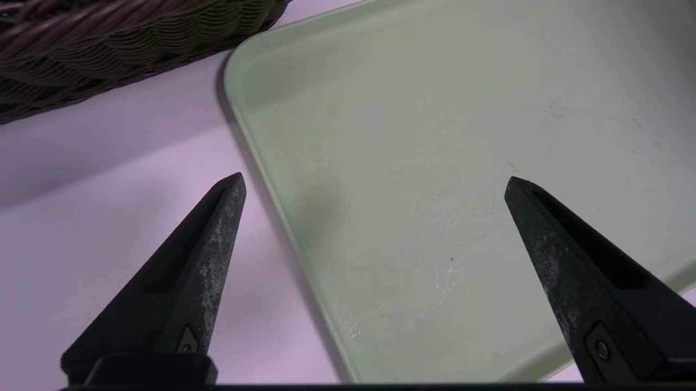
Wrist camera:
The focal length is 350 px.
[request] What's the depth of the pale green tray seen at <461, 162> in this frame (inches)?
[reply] Somewhere near 9.5 in.
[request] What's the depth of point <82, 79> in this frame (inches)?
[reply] Somewhere near 7.5 in.
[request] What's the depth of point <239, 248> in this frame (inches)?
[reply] Somewhere near 8.4 in.
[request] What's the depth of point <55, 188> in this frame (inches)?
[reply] Somewhere near 8.1 in.
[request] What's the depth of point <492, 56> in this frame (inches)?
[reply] Somewhere near 10.2 in.
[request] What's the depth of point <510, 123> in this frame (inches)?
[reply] Somewhere near 9.9 in.
